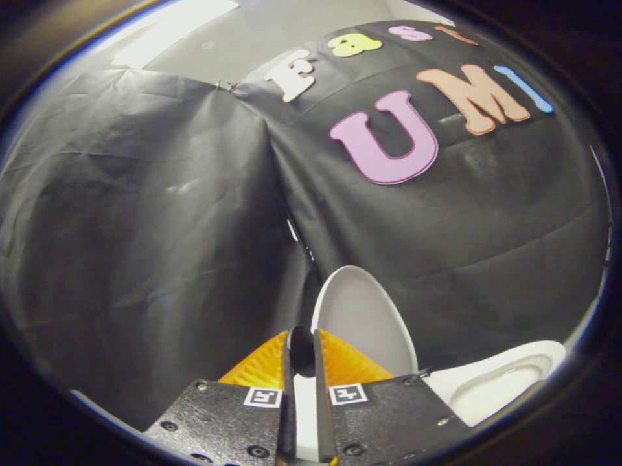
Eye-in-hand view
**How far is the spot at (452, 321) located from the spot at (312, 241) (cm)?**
It comes to 51.6 cm.

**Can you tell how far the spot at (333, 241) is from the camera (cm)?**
Its depth is about 62.6 cm.

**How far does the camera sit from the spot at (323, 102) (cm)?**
Estimated at 62.8 cm.

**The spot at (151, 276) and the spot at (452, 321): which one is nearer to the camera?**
The spot at (151, 276), I think.

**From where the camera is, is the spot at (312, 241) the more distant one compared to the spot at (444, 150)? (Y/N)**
Y

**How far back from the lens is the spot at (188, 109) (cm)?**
Depth: 62.9 cm.

